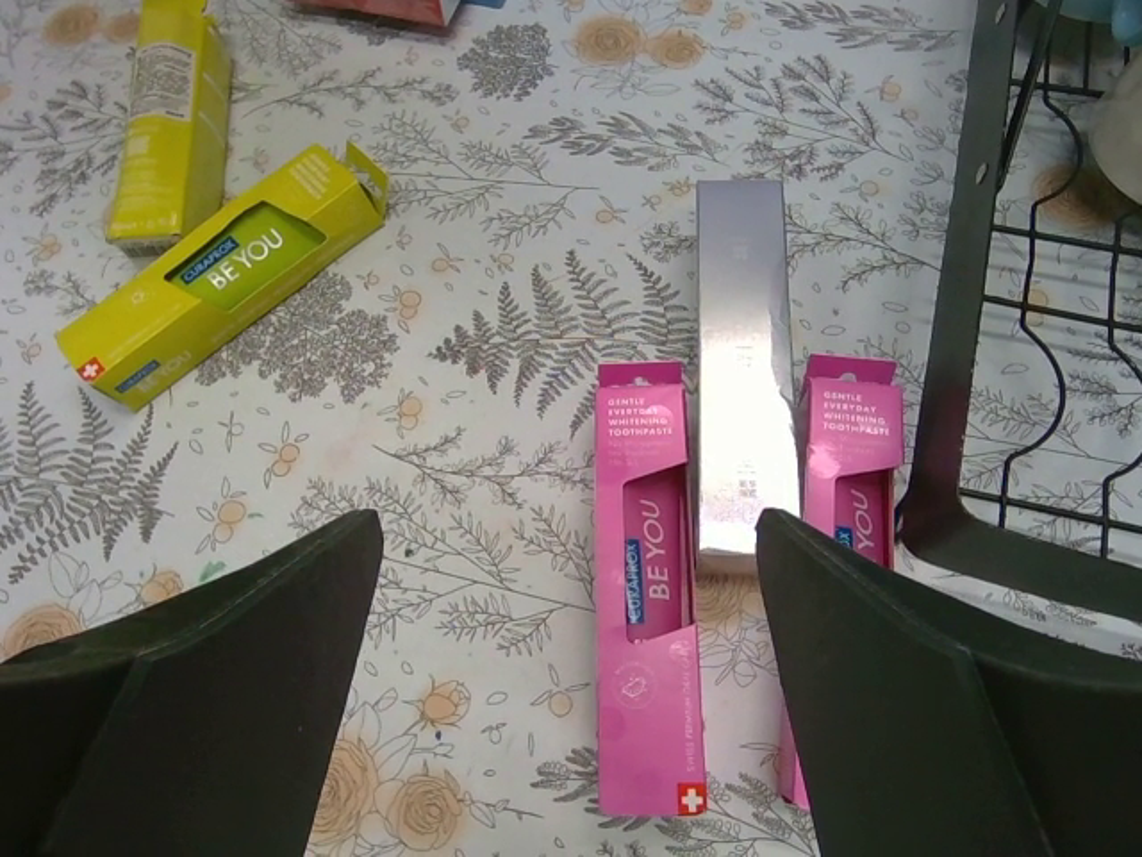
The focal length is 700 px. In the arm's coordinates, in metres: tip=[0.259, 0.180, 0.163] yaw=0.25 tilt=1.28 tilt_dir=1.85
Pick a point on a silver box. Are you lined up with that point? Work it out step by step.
Silver box: pixel (744, 393)
Where the gripper would land if lowered straight down: (602, 615)
Gap right in the picture ≈ 0.058 m
Gap up in the picture ≈ 0.080 m
Picture right, in the arm's axes = (cos(yaw), sin(yaw)) = (cos(0.25), sin(0.25)) = (0.969, 0.247)
Picture up, in the arm's axes = (-sin(yaw), cos(yaw)) = (-0.247, 0.969)
Move = gap right × picture right + gap up × picture up = 0.058 × (0.969, 0.247) + 0.080 × (-0.247, 0.969) = (0.036, 0.092) m
Goal = tip + move = (0.259, 0.180) + (0.036, 0.092) = (0.295, 0.272) m
Length of the move = √(0.036² + 0.092²) = 0.099 m
Lined up (within 0.02 m)? 0.099 ≥ 0.02, so no
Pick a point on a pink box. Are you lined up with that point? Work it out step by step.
Pink box: pixel (652, 572)
Where the gripper would land if lowered straight down: (602, 615)
Gap right in the picture ≈ 0.019 m
Gap up in the picture ≈ 0.016 m
Picture right, in the arm's axes = (cos(yaw), sin(yaw)) = (cos(0.25), sin(0.25)) = (0.969, 0.247)
Picture up, in the arm's axes = (-sin(yaw), cos(yaw)) = (-0.247, 0.969)
Move = gap right × picture right + gap up × picture up = 0.019 × (0.969, 0.247) + 0.016 × (-0.247, 0.969) = (0.014, 0.020) m
Goal = tip + move = (0.259, 0.180) + (0.014, 0.020) = (0.273, 0.200) m
Length of the move = √(0.014² + 0.020²) = 0.024 m
Lined up (within 0.02 m)? 0.024 ≥ 0.02, so no
